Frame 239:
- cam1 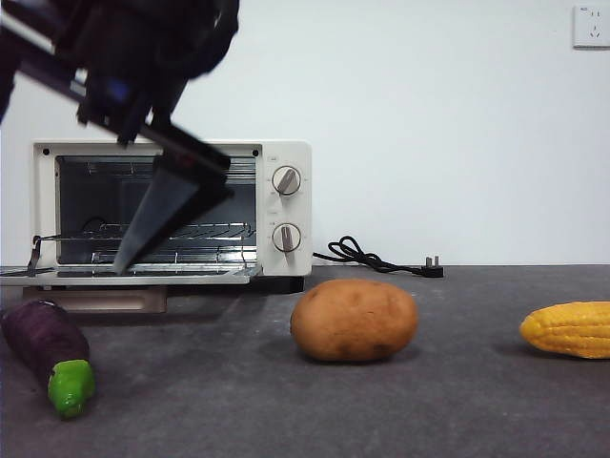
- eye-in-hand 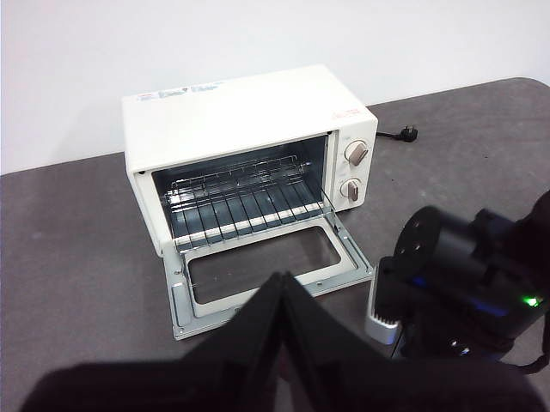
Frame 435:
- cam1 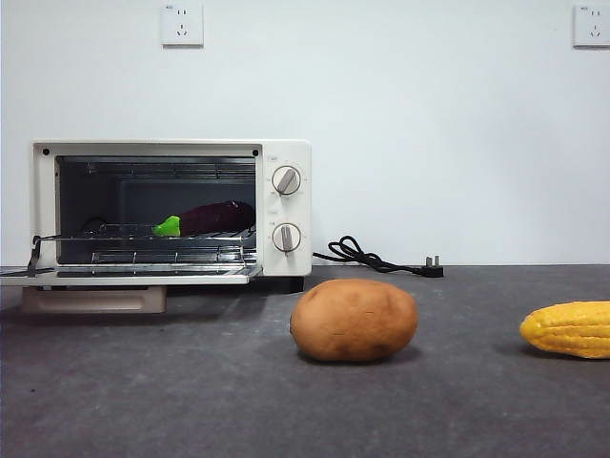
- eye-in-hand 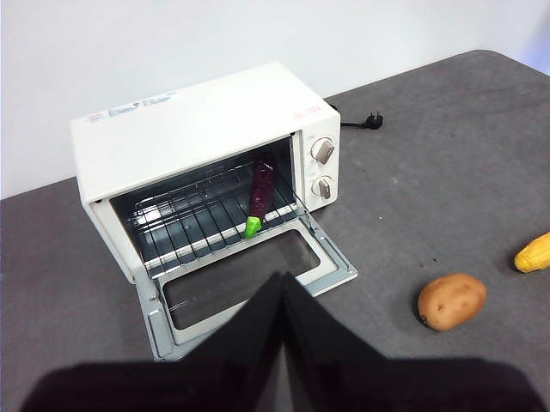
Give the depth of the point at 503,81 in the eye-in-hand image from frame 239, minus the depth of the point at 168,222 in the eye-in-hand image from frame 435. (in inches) 16.5 inches
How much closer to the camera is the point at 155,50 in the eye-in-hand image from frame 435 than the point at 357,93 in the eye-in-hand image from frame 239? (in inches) 8.9 inches
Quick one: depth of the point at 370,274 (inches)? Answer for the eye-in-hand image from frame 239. approx. 22.0 inches
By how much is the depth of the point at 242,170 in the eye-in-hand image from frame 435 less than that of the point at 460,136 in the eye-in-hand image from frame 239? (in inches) 5.9 inches
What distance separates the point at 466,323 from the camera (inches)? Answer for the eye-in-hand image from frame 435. approx. 20.9 inches
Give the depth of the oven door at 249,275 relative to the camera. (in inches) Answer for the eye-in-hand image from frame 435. approx. 24.2 inches
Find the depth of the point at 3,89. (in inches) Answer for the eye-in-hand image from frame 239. approx. 28.7 inches
